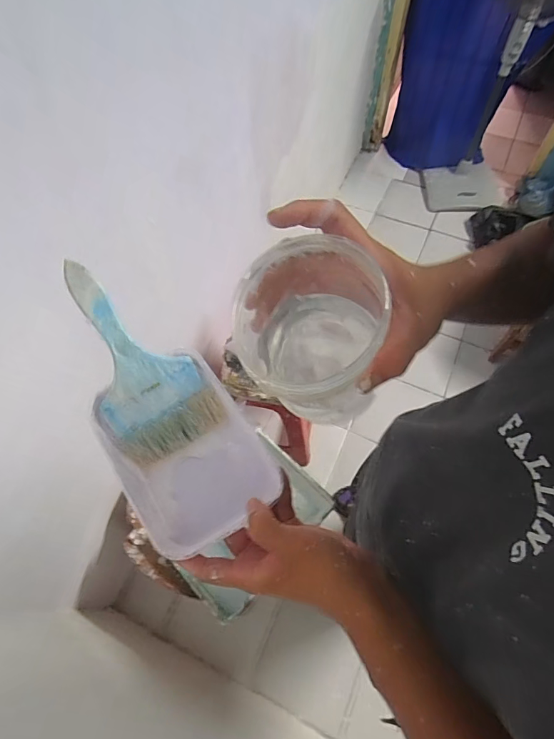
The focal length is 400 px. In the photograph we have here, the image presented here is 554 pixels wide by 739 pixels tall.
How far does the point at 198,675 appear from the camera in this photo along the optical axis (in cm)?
108.1

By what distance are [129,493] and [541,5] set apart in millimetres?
2021

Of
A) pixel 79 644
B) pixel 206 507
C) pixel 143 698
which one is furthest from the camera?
pixel 79 644

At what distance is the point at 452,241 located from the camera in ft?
6.528

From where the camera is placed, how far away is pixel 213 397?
0.382 meters

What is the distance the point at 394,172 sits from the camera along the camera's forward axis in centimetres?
211.1

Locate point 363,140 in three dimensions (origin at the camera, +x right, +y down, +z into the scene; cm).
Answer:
(42.5, -113.4, 200.0)

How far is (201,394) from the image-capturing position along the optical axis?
1.245 ft

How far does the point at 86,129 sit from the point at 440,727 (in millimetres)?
1808

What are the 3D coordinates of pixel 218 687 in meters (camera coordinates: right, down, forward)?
(-0.154, 0.828, 1.057)

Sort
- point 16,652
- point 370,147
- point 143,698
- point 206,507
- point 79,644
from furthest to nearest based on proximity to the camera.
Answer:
point 370,147 > point 79,644 > point 143,698 > point 16,652 > point 206,507

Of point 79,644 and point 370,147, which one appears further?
point 370,147

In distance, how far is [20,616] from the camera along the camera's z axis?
0.817 meters

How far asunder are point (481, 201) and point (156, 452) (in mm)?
2253

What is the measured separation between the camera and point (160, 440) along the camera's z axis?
37.3 cm

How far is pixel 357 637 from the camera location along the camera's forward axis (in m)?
0.308

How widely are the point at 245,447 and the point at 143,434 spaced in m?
0.094

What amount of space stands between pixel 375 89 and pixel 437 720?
212.8cm

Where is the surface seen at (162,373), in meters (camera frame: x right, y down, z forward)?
(-0.106, 0.004, 0.372)

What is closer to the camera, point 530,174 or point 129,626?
point 129,626

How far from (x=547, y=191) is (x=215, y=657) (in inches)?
92.37

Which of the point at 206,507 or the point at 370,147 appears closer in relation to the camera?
the point at 206,507

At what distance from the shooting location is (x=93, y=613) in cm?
110.6
